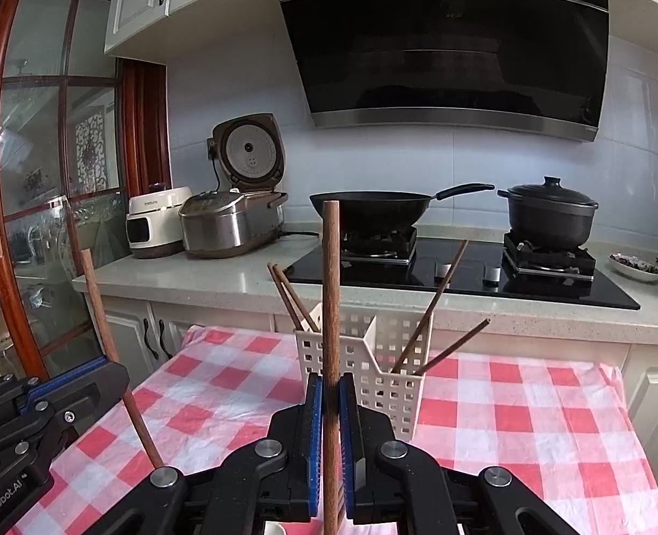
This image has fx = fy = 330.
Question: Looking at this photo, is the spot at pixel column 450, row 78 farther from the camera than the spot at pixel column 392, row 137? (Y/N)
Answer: N.

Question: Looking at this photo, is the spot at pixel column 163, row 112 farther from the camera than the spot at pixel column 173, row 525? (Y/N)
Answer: Y.

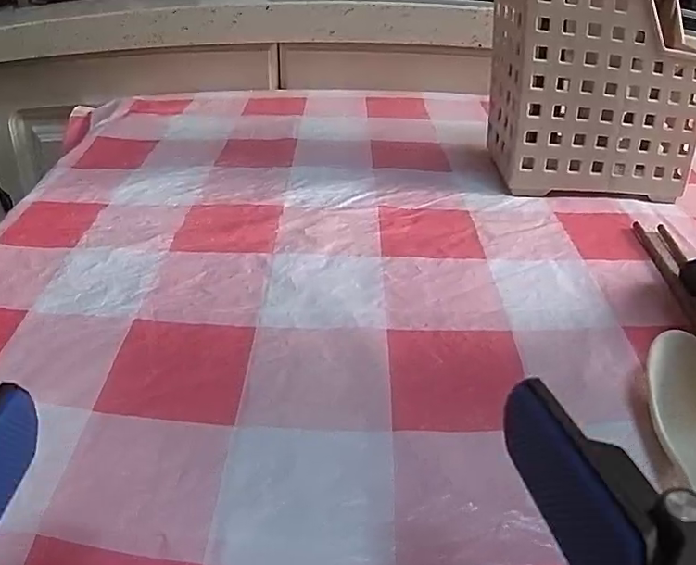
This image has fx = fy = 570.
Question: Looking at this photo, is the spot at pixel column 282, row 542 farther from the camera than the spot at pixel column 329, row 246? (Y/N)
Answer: N.

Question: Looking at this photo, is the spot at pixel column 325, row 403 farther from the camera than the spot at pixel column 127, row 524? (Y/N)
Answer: Y.

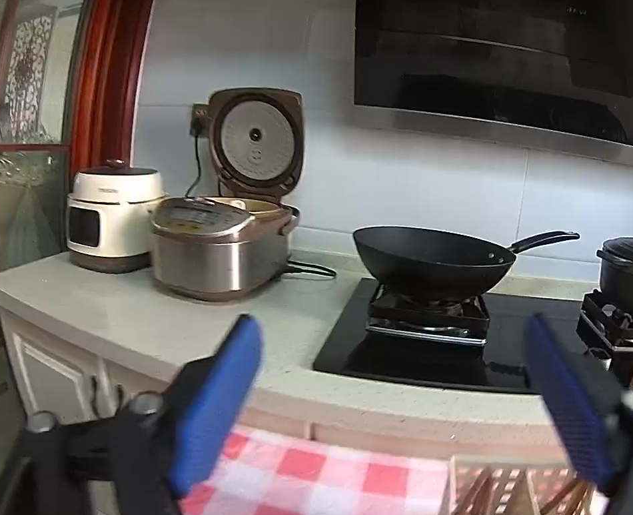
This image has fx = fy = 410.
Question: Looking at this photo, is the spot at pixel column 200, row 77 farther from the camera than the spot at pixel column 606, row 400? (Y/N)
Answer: Y.

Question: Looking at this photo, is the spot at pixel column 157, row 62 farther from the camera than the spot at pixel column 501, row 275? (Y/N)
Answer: Y.

